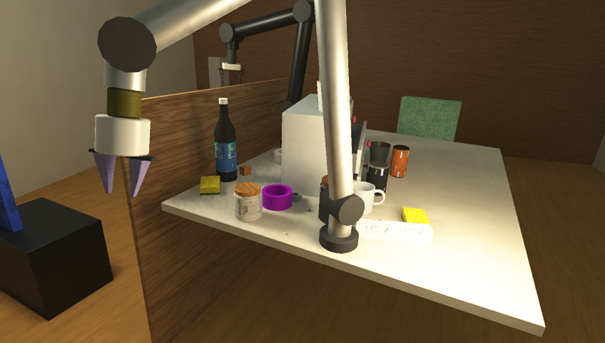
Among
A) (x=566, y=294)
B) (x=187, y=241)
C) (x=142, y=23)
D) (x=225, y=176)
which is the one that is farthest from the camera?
(x=566, y=294)

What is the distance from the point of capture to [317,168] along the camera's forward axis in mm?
1092

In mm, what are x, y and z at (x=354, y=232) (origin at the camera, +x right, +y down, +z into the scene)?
(138, 160, 860)

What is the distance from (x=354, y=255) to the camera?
2.708 feet

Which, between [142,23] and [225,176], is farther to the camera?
[225,176]

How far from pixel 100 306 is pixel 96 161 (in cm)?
140.2

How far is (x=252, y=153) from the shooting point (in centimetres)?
171.9

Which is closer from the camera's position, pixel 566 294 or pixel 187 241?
pixel 187 241

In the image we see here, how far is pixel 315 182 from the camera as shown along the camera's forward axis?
3.646 feet

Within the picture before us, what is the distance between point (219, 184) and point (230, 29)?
827mm

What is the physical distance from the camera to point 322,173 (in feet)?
3.59

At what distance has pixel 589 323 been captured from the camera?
1627 millimetres

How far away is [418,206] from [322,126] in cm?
41.8

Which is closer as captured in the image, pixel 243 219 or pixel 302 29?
pixel 243 219

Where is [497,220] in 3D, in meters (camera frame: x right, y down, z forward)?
(0.611, 0.153, 1.026)

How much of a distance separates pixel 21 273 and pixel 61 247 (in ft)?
0.64

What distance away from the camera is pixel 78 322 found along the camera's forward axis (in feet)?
4.95

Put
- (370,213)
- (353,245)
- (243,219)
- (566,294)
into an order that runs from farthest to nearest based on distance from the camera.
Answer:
(566,294), (370,213), (243,219), (353,245)

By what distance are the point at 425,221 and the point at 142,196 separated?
3.063 feet

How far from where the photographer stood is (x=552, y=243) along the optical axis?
2300 mm

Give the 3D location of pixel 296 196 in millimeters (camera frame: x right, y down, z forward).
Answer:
(-20, 84, 1080)

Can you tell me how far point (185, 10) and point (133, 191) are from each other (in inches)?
12.16

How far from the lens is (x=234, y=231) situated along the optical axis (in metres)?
0.94
